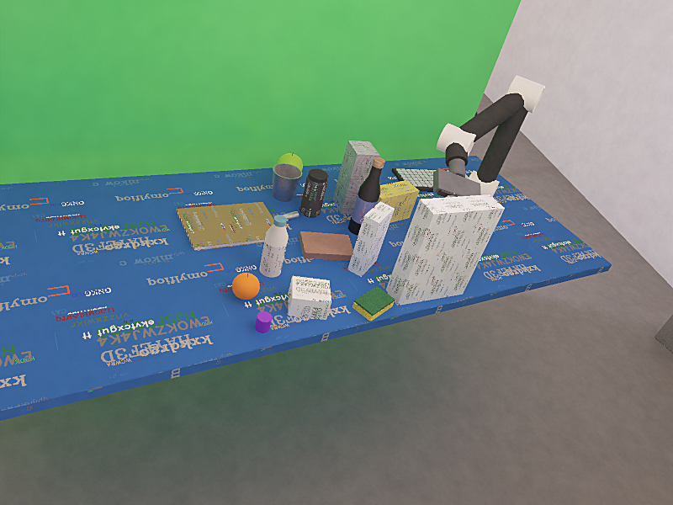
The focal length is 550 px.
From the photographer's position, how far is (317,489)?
1.684 meters

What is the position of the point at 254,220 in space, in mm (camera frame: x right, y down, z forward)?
(-223, -86, 1489)

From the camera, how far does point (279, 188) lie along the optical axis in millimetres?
1584

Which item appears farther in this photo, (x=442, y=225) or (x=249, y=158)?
(x=249, y=158)

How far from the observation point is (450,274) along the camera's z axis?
1376mm

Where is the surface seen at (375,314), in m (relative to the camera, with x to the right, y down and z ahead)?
(0.092, 0.146, 1.292)

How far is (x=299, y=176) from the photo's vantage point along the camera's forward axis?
1581mm

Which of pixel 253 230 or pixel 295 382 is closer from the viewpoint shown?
pixel 253 230

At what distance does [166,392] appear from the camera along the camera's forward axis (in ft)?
6.013

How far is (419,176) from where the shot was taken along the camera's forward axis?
1.912 metres

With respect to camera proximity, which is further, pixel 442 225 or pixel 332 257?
pixel 332 257

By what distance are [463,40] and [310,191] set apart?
879 mm

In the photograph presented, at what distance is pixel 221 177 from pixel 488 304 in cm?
152.2

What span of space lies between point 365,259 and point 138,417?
0.935 metres

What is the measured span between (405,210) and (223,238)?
0.574m

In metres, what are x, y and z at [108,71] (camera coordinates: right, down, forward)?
(-0.596, -0.475, 1.432)

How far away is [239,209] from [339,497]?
3.043 ft

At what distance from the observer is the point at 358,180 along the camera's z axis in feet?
5.179

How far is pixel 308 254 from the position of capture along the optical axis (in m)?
1.421

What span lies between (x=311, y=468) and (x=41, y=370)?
3.248 ft

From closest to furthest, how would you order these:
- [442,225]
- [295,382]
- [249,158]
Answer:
[442,225] → [249,158] → [295,382]

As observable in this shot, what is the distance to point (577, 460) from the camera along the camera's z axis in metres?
1.999

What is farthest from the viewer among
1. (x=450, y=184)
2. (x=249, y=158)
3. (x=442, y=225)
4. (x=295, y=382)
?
(x=295, y=382)
